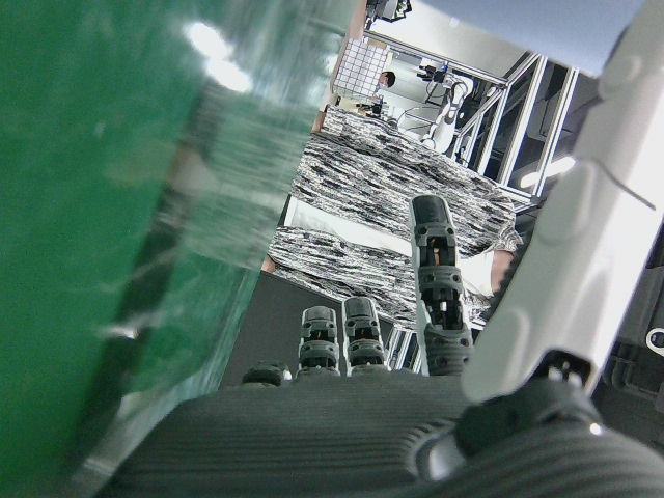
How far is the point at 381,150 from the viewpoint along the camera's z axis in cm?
128.7

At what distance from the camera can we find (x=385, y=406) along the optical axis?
0.09m

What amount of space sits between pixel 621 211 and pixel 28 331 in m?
0.09

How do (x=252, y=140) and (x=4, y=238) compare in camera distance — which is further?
(x=252, y=140)

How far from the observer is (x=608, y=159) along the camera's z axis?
0.262ft

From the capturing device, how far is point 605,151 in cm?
8.1

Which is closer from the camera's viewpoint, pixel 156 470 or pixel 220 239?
pixel 156 470

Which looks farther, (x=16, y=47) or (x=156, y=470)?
(x=156, y=470)

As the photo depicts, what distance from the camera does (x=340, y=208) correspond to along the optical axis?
4.230 ft

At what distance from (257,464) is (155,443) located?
0.02 m

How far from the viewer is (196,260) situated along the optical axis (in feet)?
0.44

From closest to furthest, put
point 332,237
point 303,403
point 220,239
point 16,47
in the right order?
point 16,47 → point 303,403 → point 220,239 → point 332,237

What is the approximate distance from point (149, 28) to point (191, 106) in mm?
24

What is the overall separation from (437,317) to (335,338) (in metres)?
0.06

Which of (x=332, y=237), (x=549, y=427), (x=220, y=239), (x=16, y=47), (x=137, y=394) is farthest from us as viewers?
(x=332, y=237)

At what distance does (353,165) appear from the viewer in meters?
1.28

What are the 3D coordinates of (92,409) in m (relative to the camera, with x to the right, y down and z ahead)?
(-0.047, 0.031, 0.095)

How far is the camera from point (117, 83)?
70 mm

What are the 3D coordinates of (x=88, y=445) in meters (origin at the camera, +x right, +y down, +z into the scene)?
(-0.050, 0.040, 0.099)

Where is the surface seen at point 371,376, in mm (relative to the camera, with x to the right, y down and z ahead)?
(9, 28, 108)

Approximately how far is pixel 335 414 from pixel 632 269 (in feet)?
0.19

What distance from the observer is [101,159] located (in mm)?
67

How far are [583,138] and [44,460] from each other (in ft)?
0.36
